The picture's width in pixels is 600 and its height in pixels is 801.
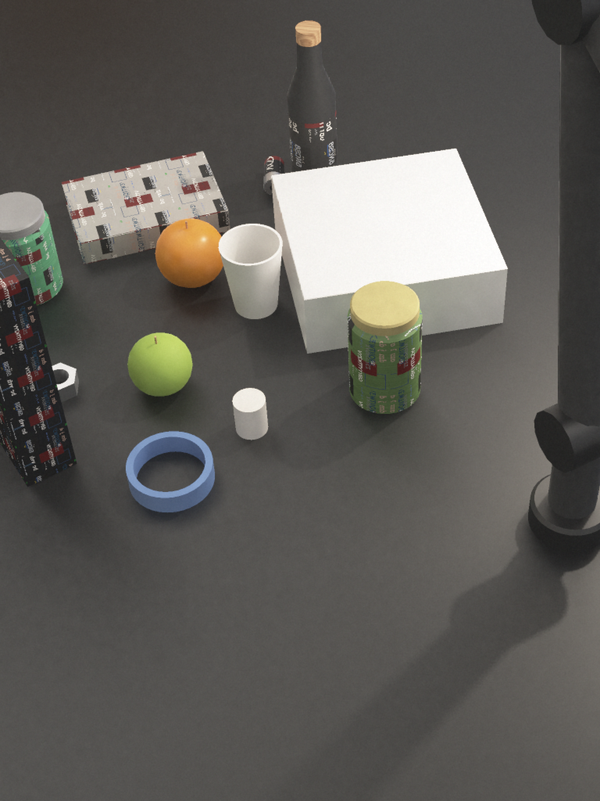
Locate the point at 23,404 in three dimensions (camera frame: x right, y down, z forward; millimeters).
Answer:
(-278, 4, 1365)

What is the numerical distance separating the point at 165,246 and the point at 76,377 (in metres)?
0.194

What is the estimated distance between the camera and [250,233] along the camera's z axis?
1.584 metres

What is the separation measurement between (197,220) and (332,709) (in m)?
0.643

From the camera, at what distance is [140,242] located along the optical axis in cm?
168.9

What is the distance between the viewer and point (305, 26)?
1.610 metres

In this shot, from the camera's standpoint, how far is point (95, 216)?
169.7cm

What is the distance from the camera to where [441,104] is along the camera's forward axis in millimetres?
1884

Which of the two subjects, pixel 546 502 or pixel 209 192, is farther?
pixel 209 192

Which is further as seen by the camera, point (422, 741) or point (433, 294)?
point (433, 294)

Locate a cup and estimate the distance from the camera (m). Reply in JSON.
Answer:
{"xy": [255, 278], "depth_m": 1.548}

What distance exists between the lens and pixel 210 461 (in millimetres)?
1425

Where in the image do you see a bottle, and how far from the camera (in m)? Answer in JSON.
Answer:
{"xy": [311, 105], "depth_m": 1.654}

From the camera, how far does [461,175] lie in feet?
5.370

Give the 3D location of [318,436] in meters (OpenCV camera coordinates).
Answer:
(0.020, 0.039, 1.474)

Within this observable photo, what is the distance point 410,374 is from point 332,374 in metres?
0.117

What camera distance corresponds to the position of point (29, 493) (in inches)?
56.63

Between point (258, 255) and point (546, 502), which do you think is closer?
point (546, 502)

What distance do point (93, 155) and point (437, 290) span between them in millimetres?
576
